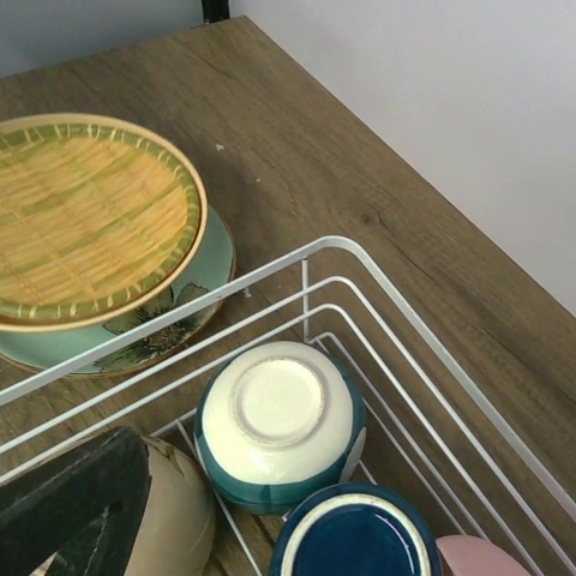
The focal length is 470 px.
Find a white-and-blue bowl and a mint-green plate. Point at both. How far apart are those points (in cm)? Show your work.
White-and-blue bowl: pixel (282, 414), depth ≈ 28.0 cm
Mint-green plate: pixel (31, 351), depth ≈ 34.2 cm
Difference across the image ≈ 19.8 cm
Depth difference = 34.2 − 28.0 = 6.2 cm
Straight-line distance = √(difference across the image² + depth difference²) = √(19.8² + 6.2²) = 20.7 cm
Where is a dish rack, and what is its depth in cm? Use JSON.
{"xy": [400, 420], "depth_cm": 36.9}
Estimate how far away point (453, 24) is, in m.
0.396
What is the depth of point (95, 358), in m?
0.251
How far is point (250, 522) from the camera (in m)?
0.317
